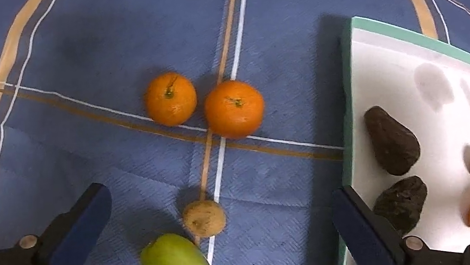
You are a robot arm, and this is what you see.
Operator: Taking x as the pixel column, increasing rightward, which object would argmin over x return: the wrinkled dark brown fruit located at (394, 143) or the orange located at (234, 108)?
Robot: the orange
Operator: If the orange located at (234, 108) were spun around to face directly away from the wrinkled dark brown fruit located at (394, 143), which side of the picture would it be facing, left or right?
Robot: left
